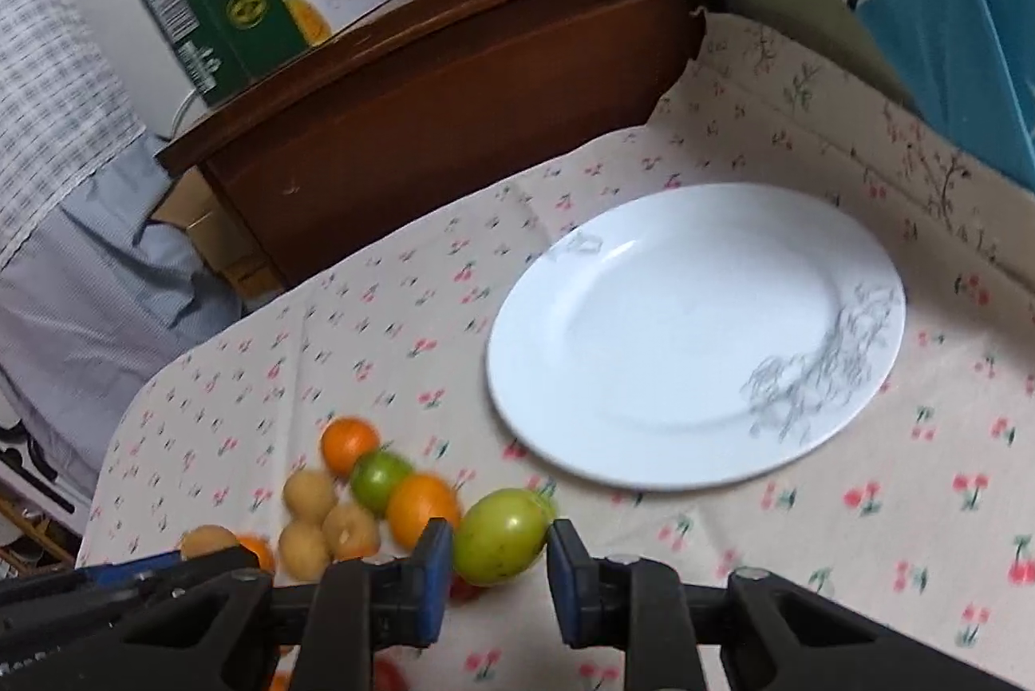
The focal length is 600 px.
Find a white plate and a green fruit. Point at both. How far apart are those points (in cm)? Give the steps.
White plate: at (696, 336), depth ≈ 26.7 cm
Green fruit: at (502, 534), depth ≈ 20.3 cm
Offset across the image ≈ 11.8 cm
Depth offset = 26.7 − 20.3 = 6.4 cm
Distance = √(offset across the image² + depth offset²) = √(11.8² + 6.4²) = 13.4 cm
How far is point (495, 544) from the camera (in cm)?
20.3
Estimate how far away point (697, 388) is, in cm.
24.6
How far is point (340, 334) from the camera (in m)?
0.402
